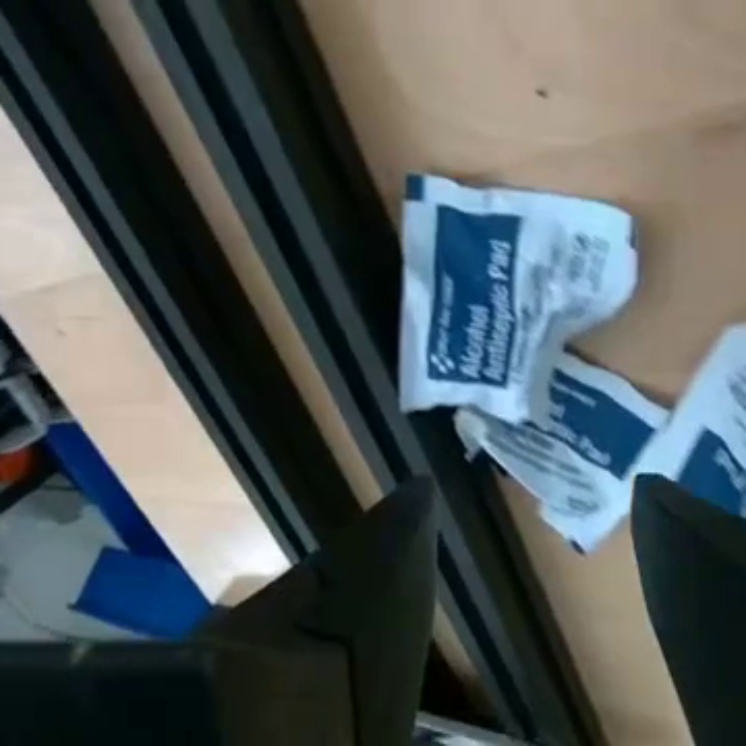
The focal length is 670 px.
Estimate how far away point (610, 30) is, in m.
0.103
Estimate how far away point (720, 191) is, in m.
0.109
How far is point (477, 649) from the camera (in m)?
0.189
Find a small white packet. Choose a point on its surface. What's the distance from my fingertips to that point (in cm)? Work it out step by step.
Where the fingertips would meet: at (531, 497), depth ≈ 11.0 cm
Small white packet: at (521, 262), depth ≈ 12.9 cm
Forward = object depth - fingertip depth = 12.9 - 11.0 = 1.9 cm
Right of the fingertips ≈ 0.0 cm
Down from the fingertips ≈ -4.2 cm
Distance = sqrt(forward^2 + right^2 + down^2) = sqrt(1.9^2 + 0.0^2 + (-4.2)^2) = 4.6 cm
